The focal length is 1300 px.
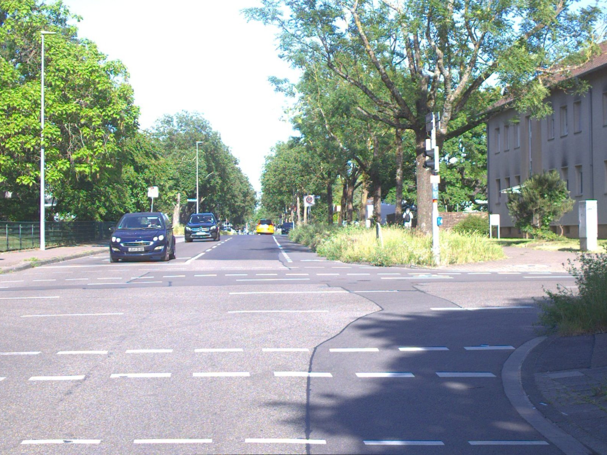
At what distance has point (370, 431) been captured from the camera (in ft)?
28.8

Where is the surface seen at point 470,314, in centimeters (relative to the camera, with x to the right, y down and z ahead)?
(231, 120, 1798)

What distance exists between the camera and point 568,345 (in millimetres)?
13547

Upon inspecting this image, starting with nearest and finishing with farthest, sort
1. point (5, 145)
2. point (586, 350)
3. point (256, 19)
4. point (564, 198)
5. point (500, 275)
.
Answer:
1. point (586, 350)
2. point (500, 275)
3. point (256, 19)
4. point (564, 198)
5. point (5, 145)

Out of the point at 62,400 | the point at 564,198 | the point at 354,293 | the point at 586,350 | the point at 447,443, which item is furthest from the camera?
the point at 564,198

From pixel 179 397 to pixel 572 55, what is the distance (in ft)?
96.5

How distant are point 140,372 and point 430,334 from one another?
4.37 metres

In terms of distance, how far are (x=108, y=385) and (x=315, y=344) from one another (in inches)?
142

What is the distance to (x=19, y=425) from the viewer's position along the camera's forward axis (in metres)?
8.89

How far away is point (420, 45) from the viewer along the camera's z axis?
39.5m

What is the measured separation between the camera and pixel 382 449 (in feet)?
26.8

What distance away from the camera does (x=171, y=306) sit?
19748 millimetres

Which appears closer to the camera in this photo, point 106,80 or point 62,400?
point 62,400

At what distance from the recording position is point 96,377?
11550mm

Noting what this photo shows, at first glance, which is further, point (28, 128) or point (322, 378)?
point (28, 128)

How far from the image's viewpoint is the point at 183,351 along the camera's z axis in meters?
13.4

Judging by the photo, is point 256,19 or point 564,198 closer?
point 256,19

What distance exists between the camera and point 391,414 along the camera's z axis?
9.37 meters

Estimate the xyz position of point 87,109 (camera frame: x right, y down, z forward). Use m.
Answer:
(-8.85, -4.80, 53.18)

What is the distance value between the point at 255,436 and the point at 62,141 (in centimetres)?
4550

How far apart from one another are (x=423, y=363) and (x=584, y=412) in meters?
3.19

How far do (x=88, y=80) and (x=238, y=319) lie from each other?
36657 mm

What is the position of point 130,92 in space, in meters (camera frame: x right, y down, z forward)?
(-7.23, -5.61, 54.37)
